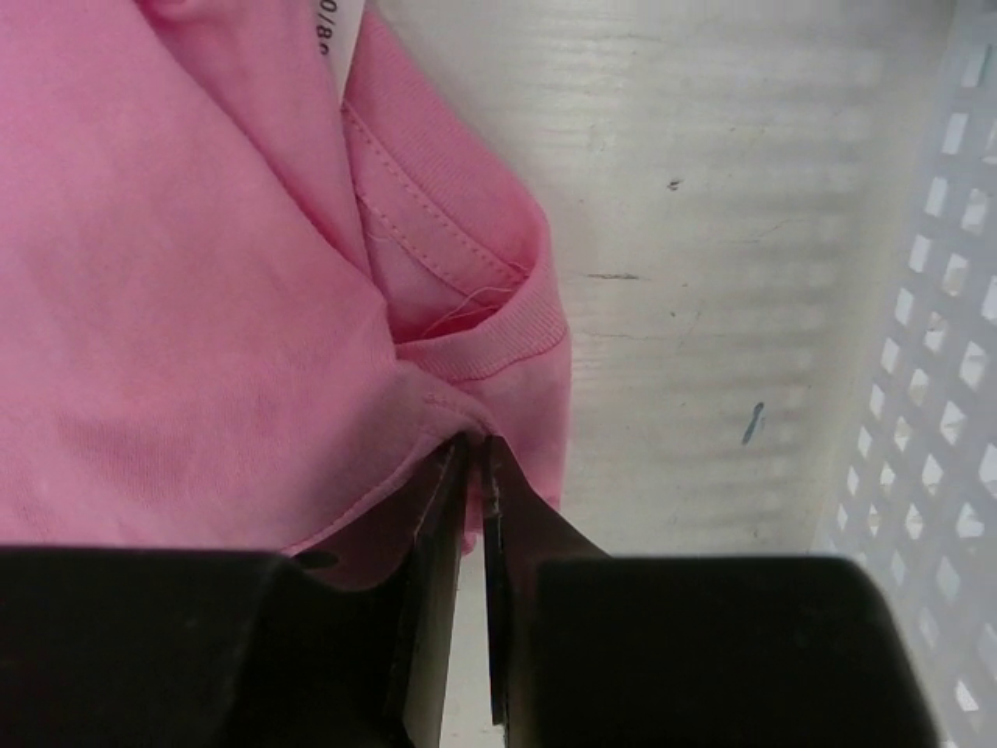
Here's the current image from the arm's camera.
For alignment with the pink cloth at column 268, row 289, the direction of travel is left.
